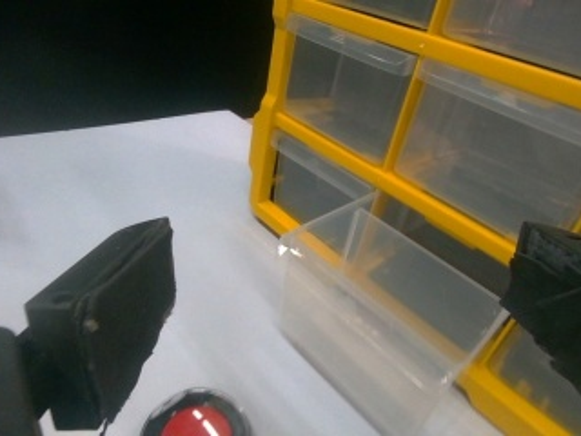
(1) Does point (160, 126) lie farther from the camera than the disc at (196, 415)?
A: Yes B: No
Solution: A
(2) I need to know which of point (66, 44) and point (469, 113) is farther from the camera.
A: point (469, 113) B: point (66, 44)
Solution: B
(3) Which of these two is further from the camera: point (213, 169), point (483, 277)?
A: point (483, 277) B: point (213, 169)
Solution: B
